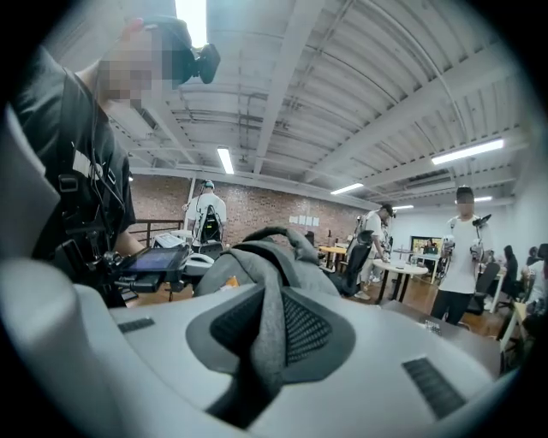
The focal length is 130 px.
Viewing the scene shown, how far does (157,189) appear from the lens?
3426 mm

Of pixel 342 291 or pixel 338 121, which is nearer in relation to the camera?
pixel 342 291

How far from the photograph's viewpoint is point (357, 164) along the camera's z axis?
2.821 meters

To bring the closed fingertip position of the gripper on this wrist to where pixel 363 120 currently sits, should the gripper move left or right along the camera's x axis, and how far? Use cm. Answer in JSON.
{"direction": "right", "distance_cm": 145.8}

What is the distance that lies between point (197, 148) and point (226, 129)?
1.317 metres

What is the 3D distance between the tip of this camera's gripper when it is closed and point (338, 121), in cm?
257.5

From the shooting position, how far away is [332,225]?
15.315 feet

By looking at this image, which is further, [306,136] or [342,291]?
[306,136]

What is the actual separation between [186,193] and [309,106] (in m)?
4.015

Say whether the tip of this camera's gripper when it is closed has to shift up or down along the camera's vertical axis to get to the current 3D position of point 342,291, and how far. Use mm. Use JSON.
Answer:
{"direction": "down", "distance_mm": 887}

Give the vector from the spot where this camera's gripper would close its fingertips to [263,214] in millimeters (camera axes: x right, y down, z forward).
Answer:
(-324, -168, 4252)

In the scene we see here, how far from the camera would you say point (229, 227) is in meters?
4.186

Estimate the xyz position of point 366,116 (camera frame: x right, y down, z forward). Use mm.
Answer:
(1460, -1574, 1444)

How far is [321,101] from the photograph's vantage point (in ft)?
4.679

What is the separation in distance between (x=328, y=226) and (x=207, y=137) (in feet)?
15.465

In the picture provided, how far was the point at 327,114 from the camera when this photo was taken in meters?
1.638

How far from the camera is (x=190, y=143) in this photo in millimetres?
2711

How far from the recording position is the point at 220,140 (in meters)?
2.689

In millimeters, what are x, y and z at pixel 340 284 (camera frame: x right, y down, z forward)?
(854, 849, 1431)

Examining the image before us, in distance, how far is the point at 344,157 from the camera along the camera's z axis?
2.293 metres

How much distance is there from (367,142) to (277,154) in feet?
6.807

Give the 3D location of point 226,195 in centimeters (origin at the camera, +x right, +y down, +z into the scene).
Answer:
(-156.1, -74.6, 416.9)

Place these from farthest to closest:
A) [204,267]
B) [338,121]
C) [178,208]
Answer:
[178,208] > [338,121] > [204,267]

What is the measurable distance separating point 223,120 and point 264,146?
93.3 cm

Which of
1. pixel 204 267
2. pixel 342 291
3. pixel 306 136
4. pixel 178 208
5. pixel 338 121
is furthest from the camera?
pixel 178 208

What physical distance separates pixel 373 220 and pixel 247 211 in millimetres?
3511

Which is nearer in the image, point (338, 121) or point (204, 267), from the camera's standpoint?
point (204, 267)
